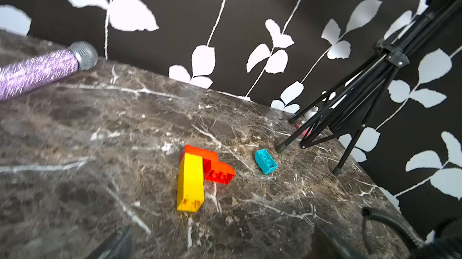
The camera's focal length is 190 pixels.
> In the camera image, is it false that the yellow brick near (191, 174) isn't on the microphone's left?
no
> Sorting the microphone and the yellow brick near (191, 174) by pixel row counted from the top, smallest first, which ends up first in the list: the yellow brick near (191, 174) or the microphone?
the microphone
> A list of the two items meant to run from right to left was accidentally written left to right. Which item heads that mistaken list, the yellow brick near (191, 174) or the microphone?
the microphone
